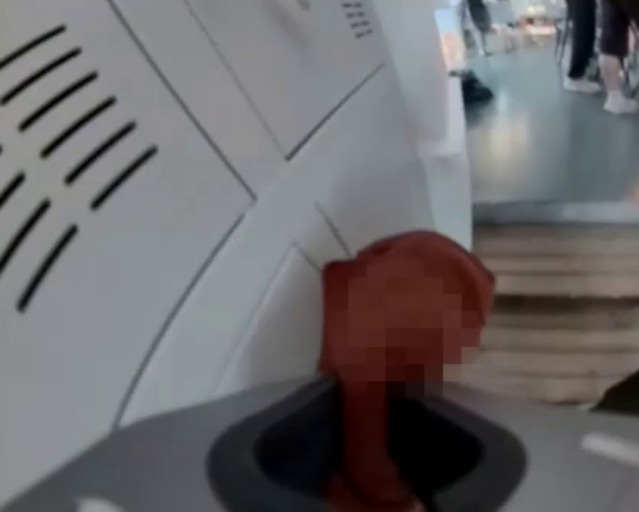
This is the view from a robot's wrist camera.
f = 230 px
- depth of the cloth at (398, 319)
A. 0.097 meters
B. 0.063 meters
- A
- How much deeper does the spot at pixel (576, 231) sit in the image than the spot at pixel (229, 120)?
A. 0.266 meters
B. 0.526 meters
- B
- In this picture, how far from the camera is the spot at pixel (558, 312)?
A. 0.299 meters
B. 2.096 meters
C. 0.572 meters
D. 1.095 meters
- C
- Give me the depth of the spot at pixel (265, 291).
A. 0.115 meters
B. 0.056 meters
- A
